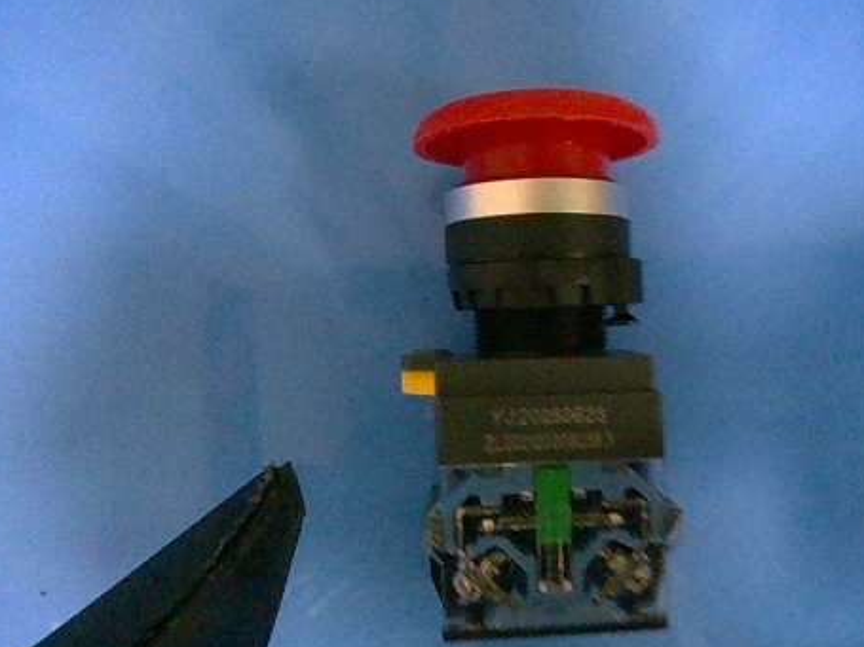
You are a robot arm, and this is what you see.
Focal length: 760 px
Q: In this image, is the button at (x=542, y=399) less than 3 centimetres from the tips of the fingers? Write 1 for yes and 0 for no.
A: 1
